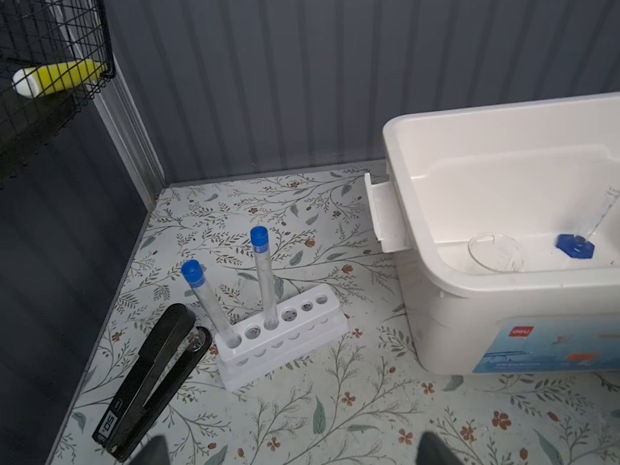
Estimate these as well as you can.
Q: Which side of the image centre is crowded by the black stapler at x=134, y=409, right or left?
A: left
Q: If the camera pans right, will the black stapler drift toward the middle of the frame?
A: no
